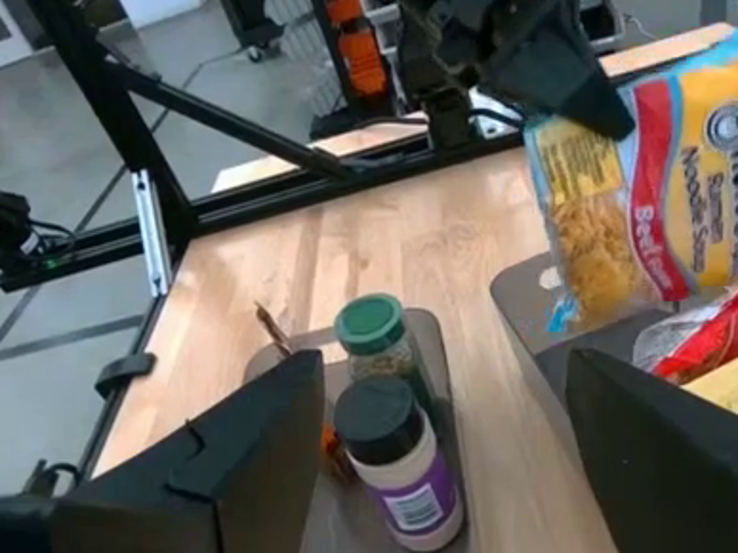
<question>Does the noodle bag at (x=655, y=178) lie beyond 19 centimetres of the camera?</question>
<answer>Yes.</answer>
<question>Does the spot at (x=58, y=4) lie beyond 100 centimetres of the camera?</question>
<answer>No.</answer>
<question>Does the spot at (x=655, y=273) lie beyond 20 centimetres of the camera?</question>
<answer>Yes.</answer>
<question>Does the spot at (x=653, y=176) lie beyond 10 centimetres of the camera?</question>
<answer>Yes.</answer>
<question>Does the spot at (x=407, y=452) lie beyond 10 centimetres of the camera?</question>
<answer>Yes.</answer>
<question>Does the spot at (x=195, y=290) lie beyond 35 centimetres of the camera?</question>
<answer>Yes.</answer>
